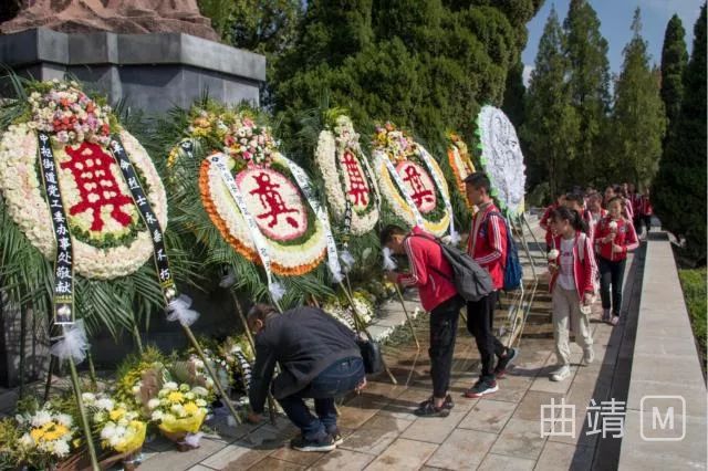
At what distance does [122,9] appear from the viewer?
5508 mm

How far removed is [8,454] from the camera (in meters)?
3.50

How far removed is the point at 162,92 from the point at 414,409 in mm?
3404

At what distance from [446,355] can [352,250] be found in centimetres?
188

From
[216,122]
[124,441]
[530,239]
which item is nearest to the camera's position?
[124,441]

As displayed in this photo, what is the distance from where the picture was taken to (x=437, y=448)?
12.9 ft

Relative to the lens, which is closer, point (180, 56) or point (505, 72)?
point (180, 56)

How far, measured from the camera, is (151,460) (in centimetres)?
383

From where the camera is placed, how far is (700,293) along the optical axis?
933 centimetres

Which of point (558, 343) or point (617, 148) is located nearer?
point (558, 343)

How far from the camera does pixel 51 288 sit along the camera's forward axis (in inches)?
142

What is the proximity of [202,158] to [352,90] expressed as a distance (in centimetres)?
493

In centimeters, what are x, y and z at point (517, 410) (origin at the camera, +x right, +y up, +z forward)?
(119, -128, 452)

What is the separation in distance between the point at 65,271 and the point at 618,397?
399cm

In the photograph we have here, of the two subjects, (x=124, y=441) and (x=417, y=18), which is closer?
(x=124, y=441)

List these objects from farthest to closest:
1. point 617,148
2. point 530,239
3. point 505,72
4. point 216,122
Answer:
point 617,148 > point 530,239 > point 505,72 > point 216,122

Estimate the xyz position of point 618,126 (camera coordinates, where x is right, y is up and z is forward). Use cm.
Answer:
(1114, 458, 2612)

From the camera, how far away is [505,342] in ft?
21.0

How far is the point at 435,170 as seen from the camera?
745 cm

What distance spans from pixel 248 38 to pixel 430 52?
8.91m

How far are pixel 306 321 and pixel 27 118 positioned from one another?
2122mm

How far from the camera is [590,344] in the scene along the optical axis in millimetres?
5379

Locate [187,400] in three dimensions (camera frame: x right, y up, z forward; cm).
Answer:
(-106, -106, 396)
